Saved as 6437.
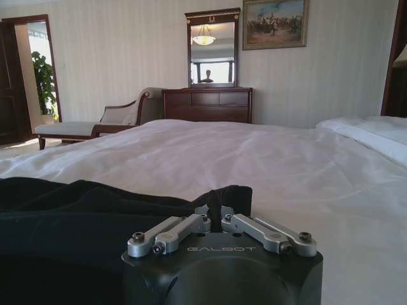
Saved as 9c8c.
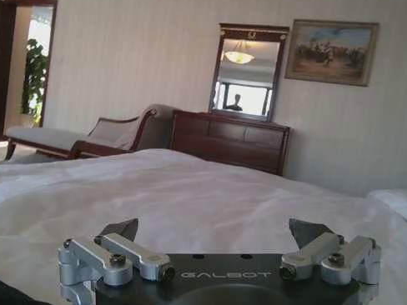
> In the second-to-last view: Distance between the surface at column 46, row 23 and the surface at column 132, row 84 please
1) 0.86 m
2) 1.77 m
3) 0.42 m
2) 1.77 m
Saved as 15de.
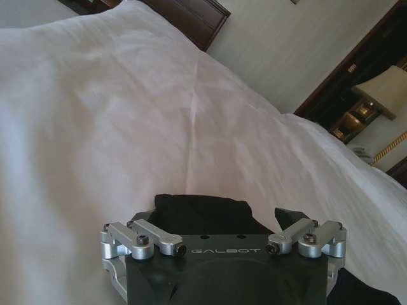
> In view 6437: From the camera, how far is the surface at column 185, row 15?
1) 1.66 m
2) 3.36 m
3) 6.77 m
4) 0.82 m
2) 3.36 m
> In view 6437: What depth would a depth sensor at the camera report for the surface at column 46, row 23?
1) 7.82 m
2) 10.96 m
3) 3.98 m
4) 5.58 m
3) 3.98 m
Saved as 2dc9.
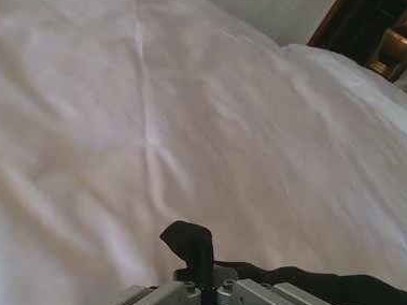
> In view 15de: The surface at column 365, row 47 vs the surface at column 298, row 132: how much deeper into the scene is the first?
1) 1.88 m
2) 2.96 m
1) 1.88 m
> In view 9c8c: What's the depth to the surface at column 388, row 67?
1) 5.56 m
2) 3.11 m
2) 3.11 m
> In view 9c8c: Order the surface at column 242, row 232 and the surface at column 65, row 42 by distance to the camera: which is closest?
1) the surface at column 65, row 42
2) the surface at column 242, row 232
2) the surface at column 242, row 232
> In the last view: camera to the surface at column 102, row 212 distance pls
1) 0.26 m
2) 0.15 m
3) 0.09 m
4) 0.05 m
1) 0.26 m
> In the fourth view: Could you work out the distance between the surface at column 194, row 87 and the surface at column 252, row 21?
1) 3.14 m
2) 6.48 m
1) 3.14 m
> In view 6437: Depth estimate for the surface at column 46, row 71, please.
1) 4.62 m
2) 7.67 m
1) 4.62 m
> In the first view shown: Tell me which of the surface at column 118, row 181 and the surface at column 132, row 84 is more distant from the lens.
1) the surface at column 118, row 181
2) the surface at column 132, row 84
2) the surface at column 132, row 84
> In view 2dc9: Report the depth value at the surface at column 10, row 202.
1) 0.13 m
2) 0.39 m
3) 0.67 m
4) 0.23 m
4) 0.23 m
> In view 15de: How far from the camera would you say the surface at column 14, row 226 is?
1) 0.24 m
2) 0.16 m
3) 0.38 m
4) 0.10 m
2) 0.16 m
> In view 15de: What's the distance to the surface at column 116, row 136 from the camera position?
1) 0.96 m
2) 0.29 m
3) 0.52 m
2) 0.29 m
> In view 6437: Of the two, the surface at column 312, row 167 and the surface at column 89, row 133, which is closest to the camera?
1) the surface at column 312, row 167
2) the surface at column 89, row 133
1) the surface at column 312, row 167
